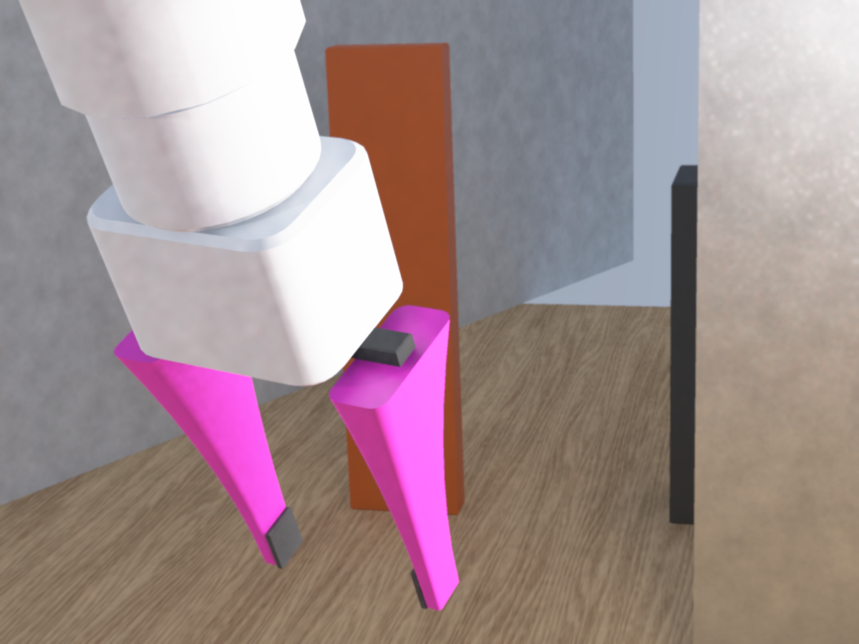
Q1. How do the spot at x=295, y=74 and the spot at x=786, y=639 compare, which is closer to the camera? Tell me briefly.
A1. The spot at x=295, y=74 is nearer.

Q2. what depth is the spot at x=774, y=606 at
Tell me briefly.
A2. Depth: 2.16 m.

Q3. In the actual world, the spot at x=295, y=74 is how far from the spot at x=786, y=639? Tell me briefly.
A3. Roughly 1.94 m.

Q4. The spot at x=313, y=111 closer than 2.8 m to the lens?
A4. No

